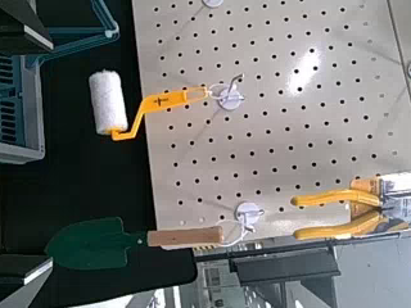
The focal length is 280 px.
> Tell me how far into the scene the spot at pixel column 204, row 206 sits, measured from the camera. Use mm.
It's roughly 411 mm from the lens.
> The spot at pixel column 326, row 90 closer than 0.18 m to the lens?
no
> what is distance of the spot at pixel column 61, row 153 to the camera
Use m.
Depth: 0.433 m.
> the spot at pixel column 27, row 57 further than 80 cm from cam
no
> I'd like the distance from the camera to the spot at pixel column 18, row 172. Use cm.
About 42.9 cm.
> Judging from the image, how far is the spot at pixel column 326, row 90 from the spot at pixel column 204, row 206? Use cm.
I get 25.4 cm.
